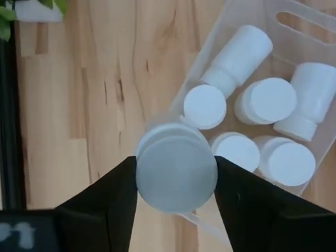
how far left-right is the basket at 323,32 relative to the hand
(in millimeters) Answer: right: 171 mm
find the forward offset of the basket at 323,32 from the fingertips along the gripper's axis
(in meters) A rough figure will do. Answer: 0.17 m
